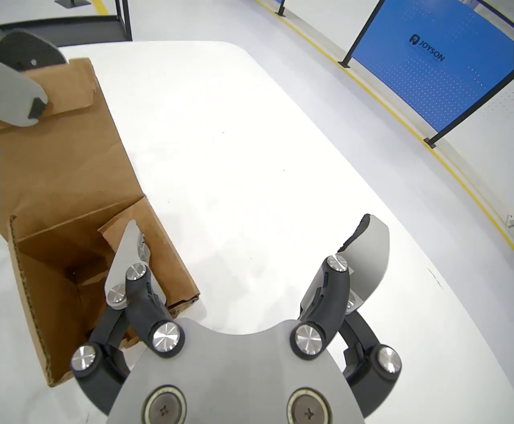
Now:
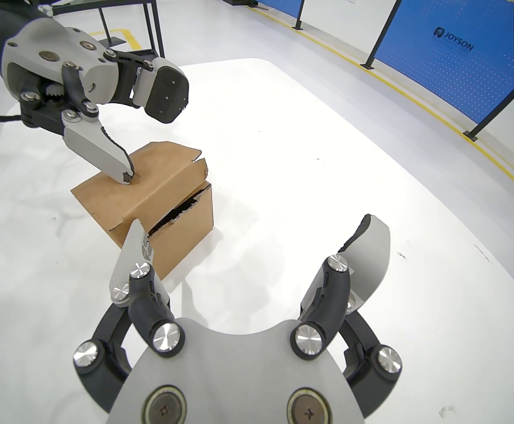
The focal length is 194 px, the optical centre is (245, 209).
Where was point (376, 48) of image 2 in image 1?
[354, 47]
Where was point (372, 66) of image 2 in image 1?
[348, 65]
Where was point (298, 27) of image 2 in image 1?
[280, 13]
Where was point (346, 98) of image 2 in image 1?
[321, 94]
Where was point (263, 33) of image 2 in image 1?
[244, 14]
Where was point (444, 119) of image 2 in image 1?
[408, 124]
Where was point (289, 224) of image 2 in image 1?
[248, 246]
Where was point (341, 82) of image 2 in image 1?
[318, 77]
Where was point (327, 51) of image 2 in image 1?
[307, 43]
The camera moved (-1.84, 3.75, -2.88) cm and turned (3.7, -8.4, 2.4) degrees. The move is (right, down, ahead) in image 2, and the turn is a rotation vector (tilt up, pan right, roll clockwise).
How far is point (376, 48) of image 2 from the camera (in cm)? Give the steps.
Same point in image 1: (354, 47)
Lens distortion: too large to triangulate
Estimated depth ≈ 203.8 cm
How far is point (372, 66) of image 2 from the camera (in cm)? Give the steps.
Same point in image 1: (348, 65)
Lens distortion: too large to triangulate
Estimated depth ≈ 219.7 cm
